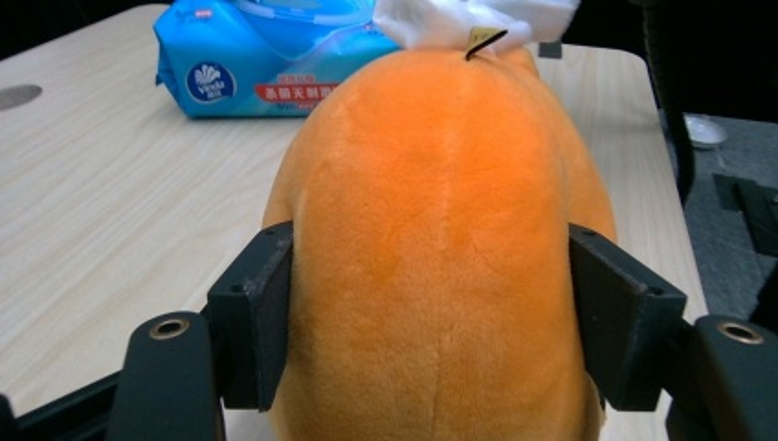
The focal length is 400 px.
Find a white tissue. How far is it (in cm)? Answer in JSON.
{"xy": [424, 22], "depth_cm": 11.9}
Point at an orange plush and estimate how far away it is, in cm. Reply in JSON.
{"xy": [439, 179], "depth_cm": 7.7}
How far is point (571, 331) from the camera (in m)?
0.08
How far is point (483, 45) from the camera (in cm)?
9.7
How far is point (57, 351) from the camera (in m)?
0.17
